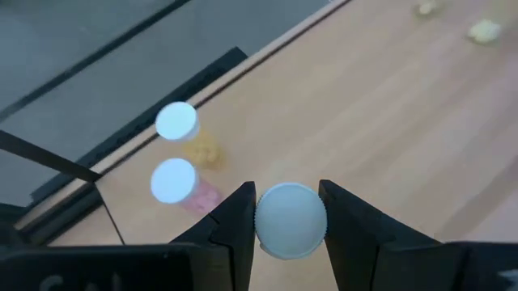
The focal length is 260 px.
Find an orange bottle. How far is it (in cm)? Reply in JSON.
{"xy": [185, 128], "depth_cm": 15.6}
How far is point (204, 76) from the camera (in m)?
0.66
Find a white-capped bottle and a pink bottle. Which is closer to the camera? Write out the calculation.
White-capped bottle: pixel (290, 220), depth ≈ 9.1 cm
Pink bottle: pixel (180, 182), depth ≈ 14.0 cm
Depths: 9.1 < 14.0
Closer: white-capped bottle
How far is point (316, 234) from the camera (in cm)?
8.9
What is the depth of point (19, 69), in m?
1.60
